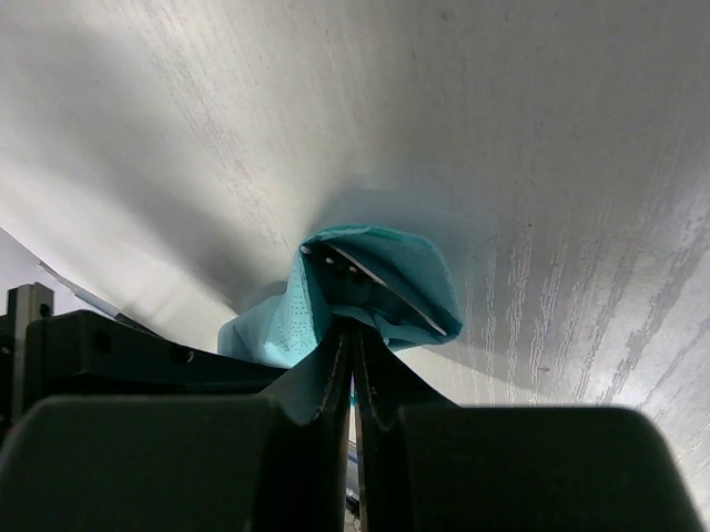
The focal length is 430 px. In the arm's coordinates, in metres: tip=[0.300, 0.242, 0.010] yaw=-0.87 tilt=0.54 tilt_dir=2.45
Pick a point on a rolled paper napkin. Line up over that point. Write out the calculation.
Rolled paper napkin: at (383, 261)
Going straight down, the gripper lands at: (359, 312)
Offset right in the image ≈ 0.010 m
Offset up in the image ≈ 0.043 m
Image right, in the arm's axes = (cos(yaw), sin(yaw)) = (cos(-0.87), sin(-0.87)) = (0.645, -0.764)
Image up, in the arm's axes = (-sin(yaw), cos(yaw)) = (0.764, 0.645)
Move = offset right × image right + offset up × image up = 0.010 × (0.645, -0.764) + 0.043 × (0.764, 0.645) = (0.039, 0.020) m
New position = tip + move = (0.300, 0.242) + (0.039, 0.020) = (0.339, 0.262) m
Distance to move = √(0.039² + 0.020²) = 0.044 m
Lined up before moving (within 0.02 m)? 0.044 ≥ 0.02, so no
